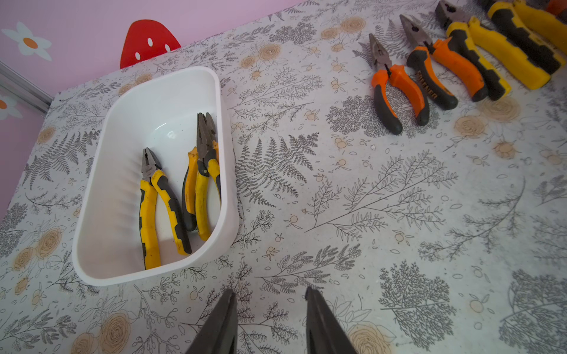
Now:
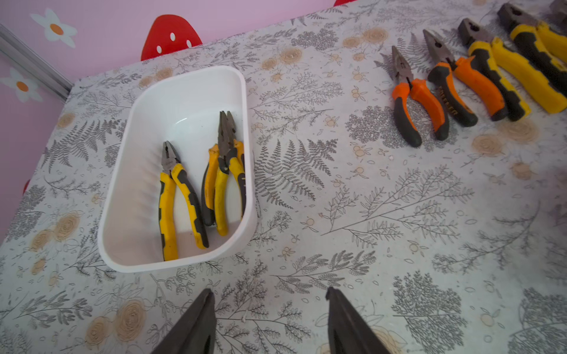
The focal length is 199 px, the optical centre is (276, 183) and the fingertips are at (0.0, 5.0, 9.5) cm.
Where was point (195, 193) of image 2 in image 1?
[176, 199]
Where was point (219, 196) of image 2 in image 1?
[200, 200]
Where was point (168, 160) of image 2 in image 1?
[148, 167]
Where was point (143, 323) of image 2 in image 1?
[127, 336]
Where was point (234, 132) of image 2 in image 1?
[214, 133]
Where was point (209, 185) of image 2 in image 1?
[189, 189]
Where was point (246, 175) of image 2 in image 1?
[221, 175]
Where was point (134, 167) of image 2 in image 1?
[111, 176]
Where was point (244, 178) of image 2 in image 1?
[220, 179]
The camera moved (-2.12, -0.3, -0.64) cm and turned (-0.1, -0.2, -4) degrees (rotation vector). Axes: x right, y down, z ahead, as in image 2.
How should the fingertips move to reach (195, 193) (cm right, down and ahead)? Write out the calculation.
Same point in image 1: (176, 199)
Lens distortion: small
With the camera's turn undone = (176, 199) rotated by (0.1, 0.2, 4) degrees = (176, 192)
Parallax in x = 176 - 195 = -19 px
Pixels from centre = 176 - 276 = -100 px
Depth = (focal length * move right - pixels from centre * move ahead) / parallax = (199 * (-2.12) - (-100) * (-0.64)) / (-19) = (-421.88 - 64) / (-19) = -485.88 / (-19) = 25.6 cm
Right of the camera = (x - centre x) * depth / focal length = (195 - 276) * 25.6 / 199 = -10.4 cm
Down from the camera = (y - centre y) * depth / focal length = (193 - 183) * 25.6 / 199 = 1.3 cm
Offset = (right, down, depth) - fingertips = (-10.4, 1.3, 25.6) - (0.0, 5.0, 9.5) = (-10.4, -3.7, 16.1) cm
Would the fingertips close on that exact spot? no
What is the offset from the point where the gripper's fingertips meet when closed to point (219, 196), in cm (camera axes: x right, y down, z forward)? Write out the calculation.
Same point in image 1: (200, 200)
Lens distortion: small
With the camera's turn undone = (200, 200) rotated by (0.1, 0.2, 4) degrees = (200, 194)
Parallax in x = 200 - 219 = -19 px
Pixels from centre = 200 - 276 = -76 px
Depth = (focal length * move right - pixels from centre * move ahead) / parallax = (199 * (-2.12) - (-76) * (-0.64)) / (-19) = (-421.88 - 48.64) / (-19) = -470.52 / (-19) = 24.8 cm
Right of the camera = (x - centre x) * depth / focal length = (219 - 276) * 24.8 / 199 = -7.1 cm
Down from the camera = (y - centre y) * depth / focal length = (196 - 183) * 24.8 / 199 = 1.6 cm
Offset = (right, down, depth) - fingertips = (-7.1, 1.6, 24.8) - (0.0, 5.0, 9.5) = (-7.1, -3.4, 15.3) cm
Would the fingertips close on that exact spot? no
